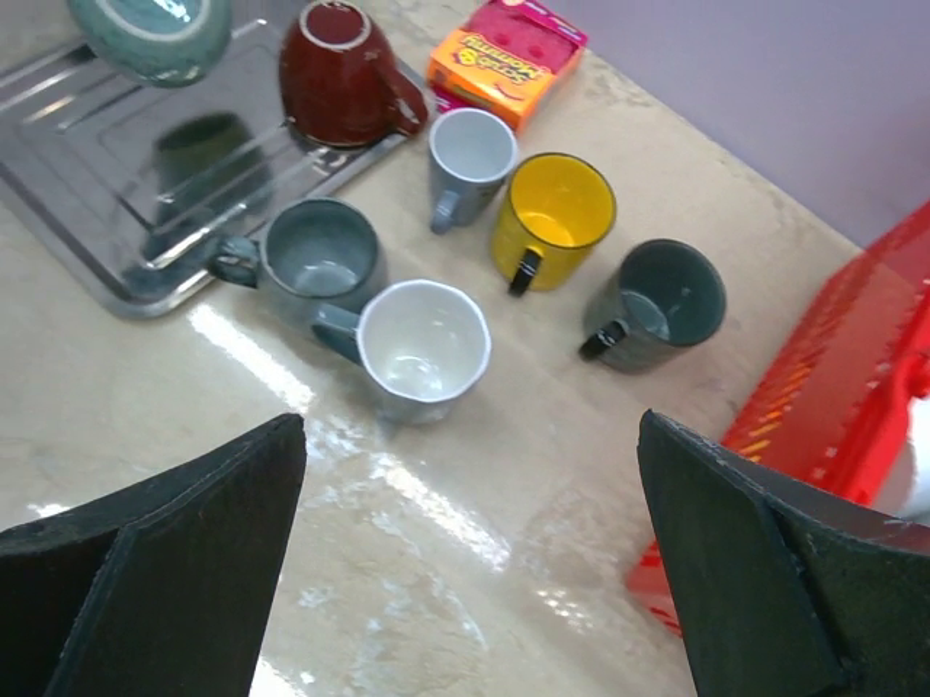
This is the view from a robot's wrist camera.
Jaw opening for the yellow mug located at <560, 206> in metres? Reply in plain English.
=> Probably around 0.112 m.
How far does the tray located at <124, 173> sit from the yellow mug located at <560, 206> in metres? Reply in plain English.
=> I'd say 0.371 m.
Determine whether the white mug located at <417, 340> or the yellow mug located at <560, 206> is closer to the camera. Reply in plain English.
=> Should be the white mug.
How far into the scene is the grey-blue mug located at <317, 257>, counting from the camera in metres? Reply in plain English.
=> The camera is 0.467 m from the grey-blue mug located at <317, 257>.
